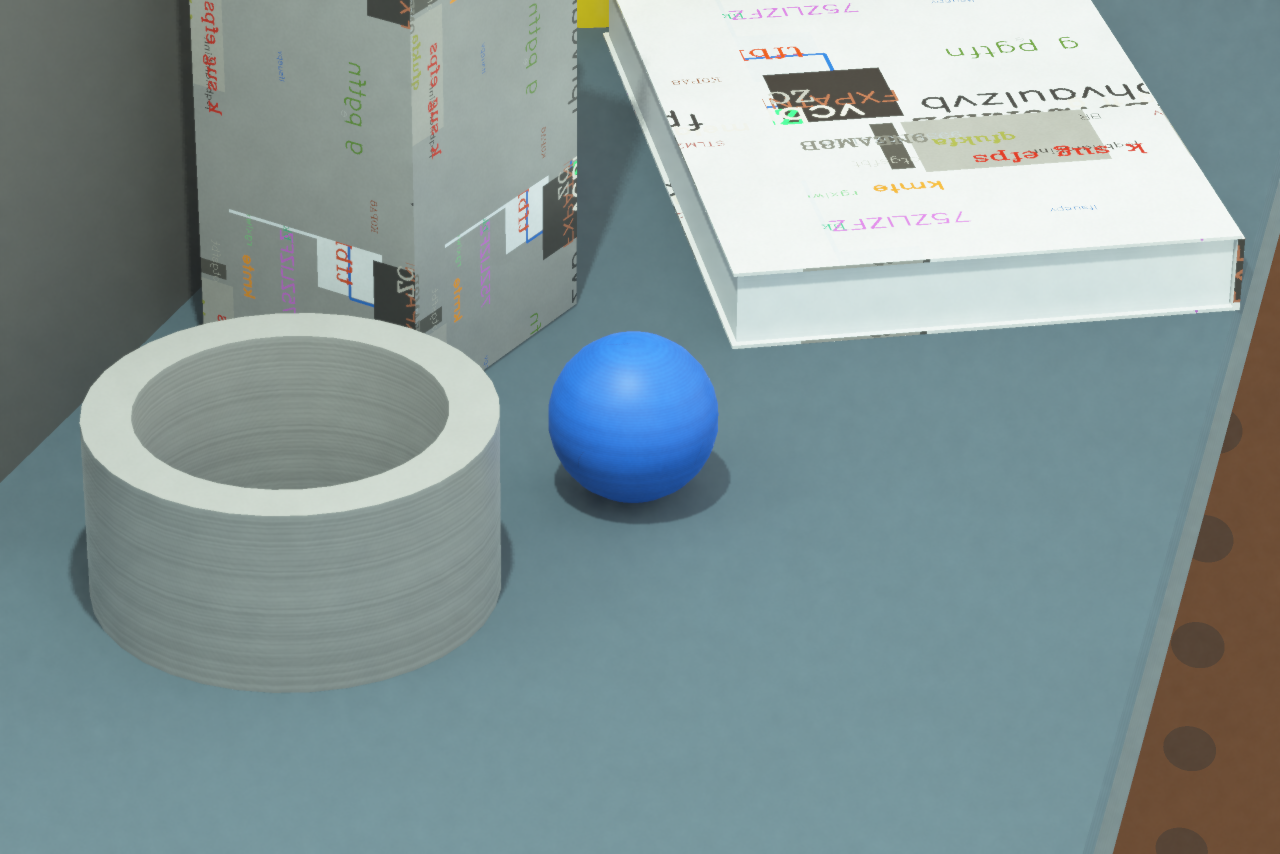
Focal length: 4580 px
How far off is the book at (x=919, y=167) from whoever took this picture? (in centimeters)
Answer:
127 cm
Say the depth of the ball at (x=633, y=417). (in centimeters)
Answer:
113 cm
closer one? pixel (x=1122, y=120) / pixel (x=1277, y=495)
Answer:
pixel (x=1122, y=120)
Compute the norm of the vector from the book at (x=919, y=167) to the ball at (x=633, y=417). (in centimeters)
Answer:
18 cm
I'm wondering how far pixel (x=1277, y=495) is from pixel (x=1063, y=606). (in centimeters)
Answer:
77 cm
